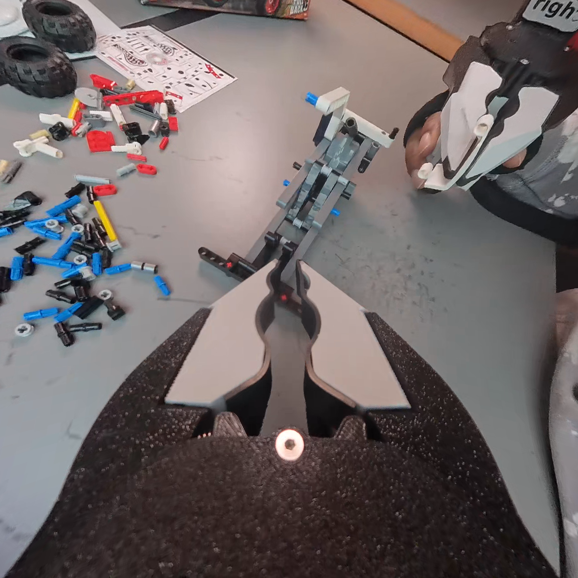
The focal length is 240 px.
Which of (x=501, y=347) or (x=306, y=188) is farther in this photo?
(x=501, y=347)

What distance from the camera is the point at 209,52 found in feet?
1.049

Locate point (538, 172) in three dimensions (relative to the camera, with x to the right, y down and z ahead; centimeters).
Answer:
(26.4, -12.3, 25.7)

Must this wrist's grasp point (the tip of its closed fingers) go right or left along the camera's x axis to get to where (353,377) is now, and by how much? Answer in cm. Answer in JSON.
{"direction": "right", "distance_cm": 1.9}

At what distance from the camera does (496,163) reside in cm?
15.5

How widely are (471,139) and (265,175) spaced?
173 millimetres

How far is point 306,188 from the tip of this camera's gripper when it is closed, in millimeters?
91

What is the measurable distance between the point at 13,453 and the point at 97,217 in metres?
0.153

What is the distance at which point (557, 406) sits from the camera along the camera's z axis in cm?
19.7

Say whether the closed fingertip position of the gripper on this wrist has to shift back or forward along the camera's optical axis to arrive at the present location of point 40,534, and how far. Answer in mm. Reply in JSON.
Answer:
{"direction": "back", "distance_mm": 110}

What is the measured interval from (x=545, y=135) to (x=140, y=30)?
47.2 centimetres

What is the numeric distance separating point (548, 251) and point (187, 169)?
1.448 feet

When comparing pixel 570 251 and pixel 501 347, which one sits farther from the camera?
pixel 570 251

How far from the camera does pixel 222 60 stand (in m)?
0.319

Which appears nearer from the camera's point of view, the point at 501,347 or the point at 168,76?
the point at 501,347

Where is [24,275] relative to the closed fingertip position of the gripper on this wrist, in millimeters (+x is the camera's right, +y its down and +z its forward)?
(-178, 5, 10)

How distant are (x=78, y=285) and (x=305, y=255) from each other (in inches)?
6.71

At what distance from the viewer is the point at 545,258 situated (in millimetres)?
302

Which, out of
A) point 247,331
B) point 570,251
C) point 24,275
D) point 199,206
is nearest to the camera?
point 247,331

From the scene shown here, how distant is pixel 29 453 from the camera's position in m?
0.129

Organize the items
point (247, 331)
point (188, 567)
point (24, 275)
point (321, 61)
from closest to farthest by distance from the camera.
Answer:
point (188, 567) < point (247, 331) < point (24, 275) < point (321, 61)

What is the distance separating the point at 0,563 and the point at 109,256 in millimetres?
164

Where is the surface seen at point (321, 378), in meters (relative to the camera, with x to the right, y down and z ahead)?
(0.009, 0.026, 0.070)

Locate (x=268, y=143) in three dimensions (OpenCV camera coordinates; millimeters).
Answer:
(-23, -164, 274)

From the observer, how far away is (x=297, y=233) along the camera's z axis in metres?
0.231

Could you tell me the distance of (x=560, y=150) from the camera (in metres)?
0.240

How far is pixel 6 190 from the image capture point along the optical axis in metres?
0.183
